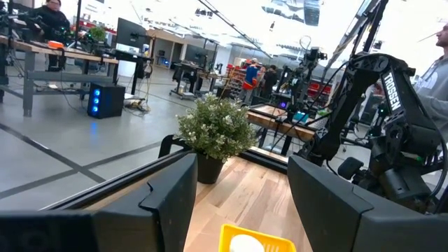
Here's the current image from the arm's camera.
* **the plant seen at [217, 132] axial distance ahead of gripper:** 15 in.
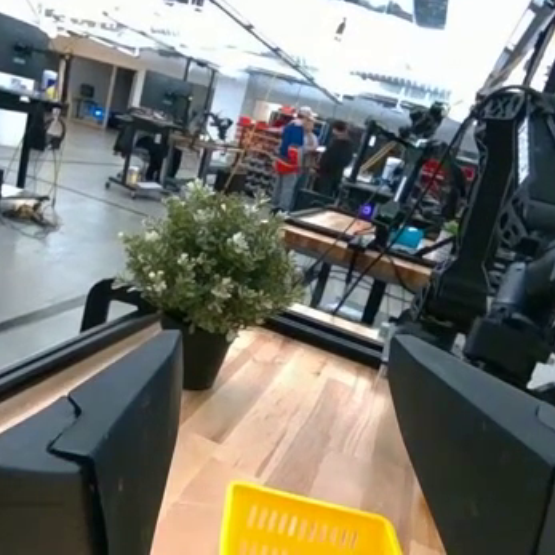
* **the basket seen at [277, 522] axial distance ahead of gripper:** 7 in.
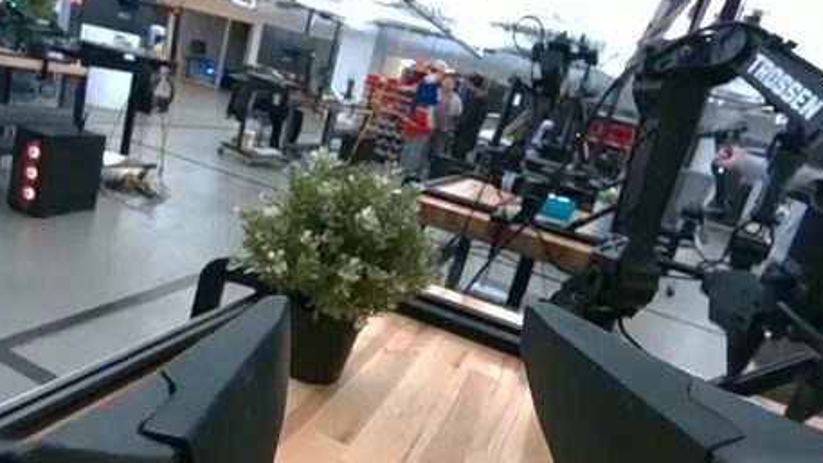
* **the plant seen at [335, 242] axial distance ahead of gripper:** 15 in.
